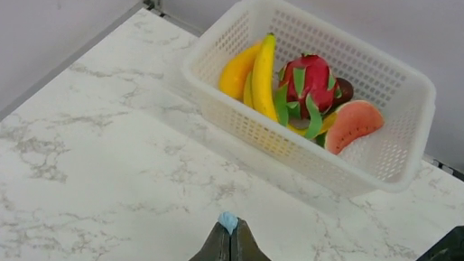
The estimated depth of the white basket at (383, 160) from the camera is 54cm.
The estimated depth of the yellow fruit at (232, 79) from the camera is 55cm.
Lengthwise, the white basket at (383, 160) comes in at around 35cm.
